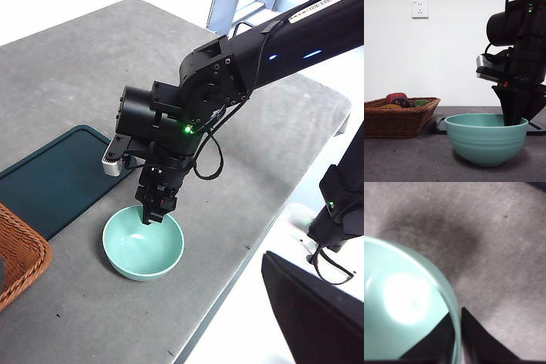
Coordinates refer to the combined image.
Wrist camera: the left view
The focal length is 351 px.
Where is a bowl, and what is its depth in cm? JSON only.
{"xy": [143, 243], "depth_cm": 56.3}
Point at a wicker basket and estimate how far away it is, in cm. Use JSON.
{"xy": [13, 233], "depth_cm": 50.3}
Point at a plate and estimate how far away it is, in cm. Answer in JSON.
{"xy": [60, 179], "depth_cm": 64.2}
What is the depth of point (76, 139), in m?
0.717
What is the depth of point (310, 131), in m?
0.825
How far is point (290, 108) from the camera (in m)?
0.879
